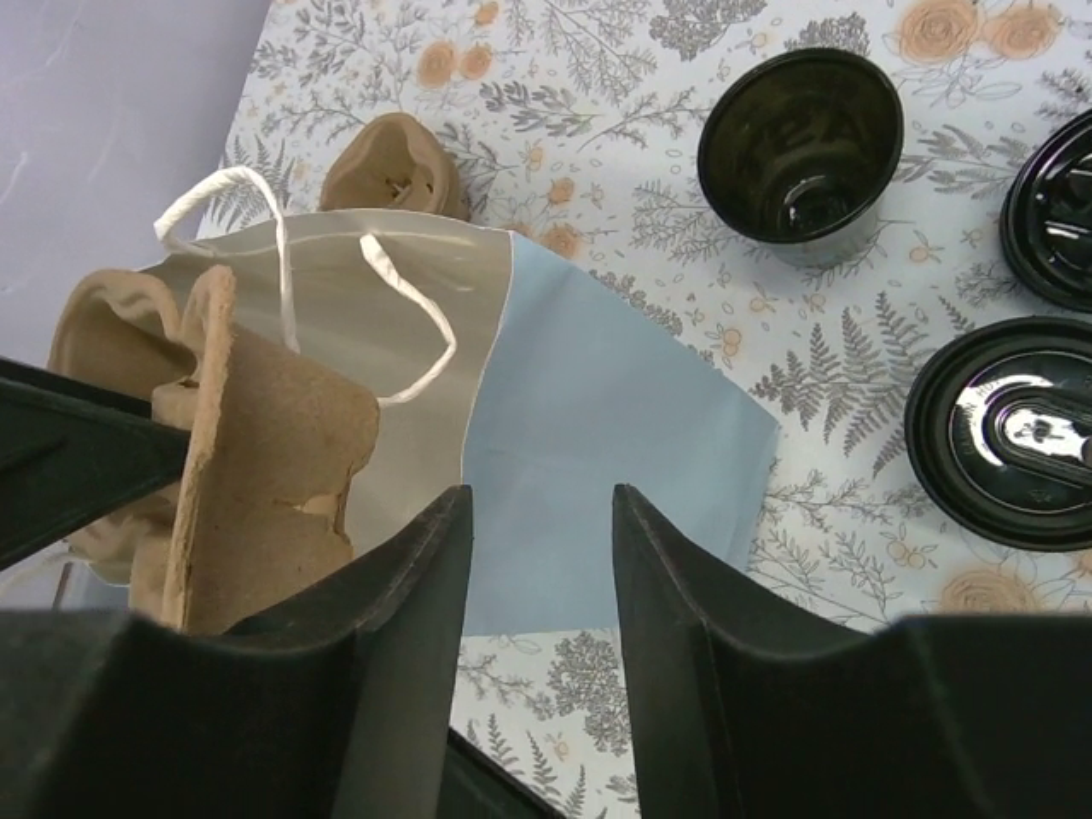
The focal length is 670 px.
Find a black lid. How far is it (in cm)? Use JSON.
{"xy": [999, 405], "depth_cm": 24.9}
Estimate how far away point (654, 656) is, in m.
0.090
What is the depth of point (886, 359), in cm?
36.5
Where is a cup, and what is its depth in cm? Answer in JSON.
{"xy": [802, 140], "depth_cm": 36.6}
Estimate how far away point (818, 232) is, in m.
0.294
